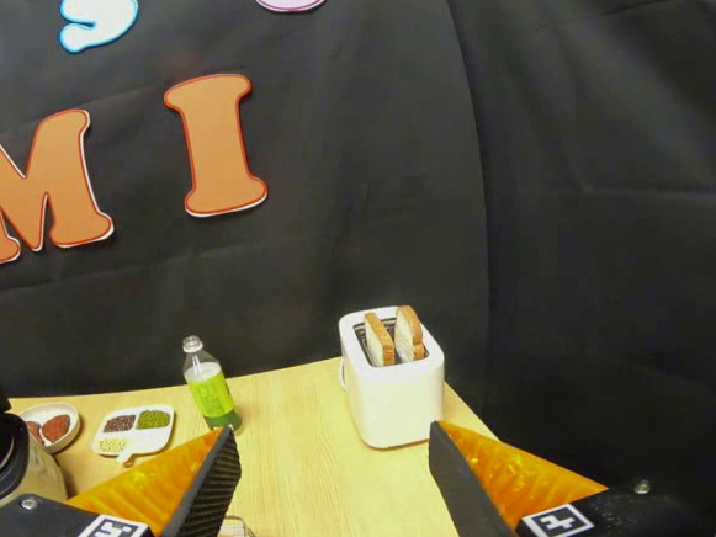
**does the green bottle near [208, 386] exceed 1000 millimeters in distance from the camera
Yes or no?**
No.

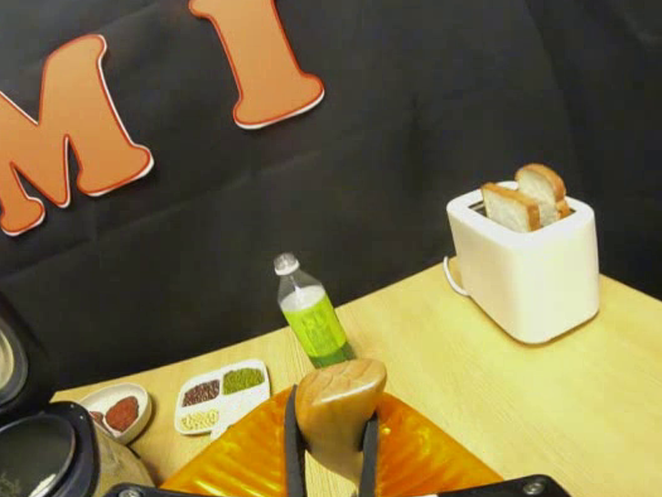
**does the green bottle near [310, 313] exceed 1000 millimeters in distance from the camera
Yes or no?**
No.

